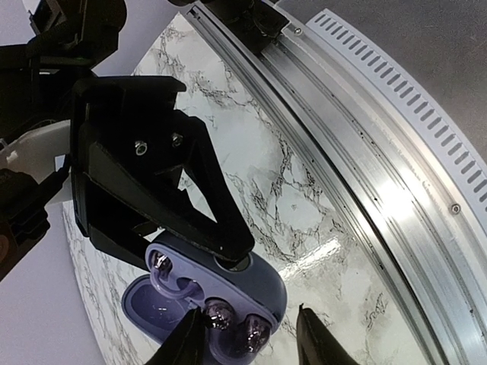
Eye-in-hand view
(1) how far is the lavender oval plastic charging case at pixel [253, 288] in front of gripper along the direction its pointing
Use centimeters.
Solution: 0.5cm.
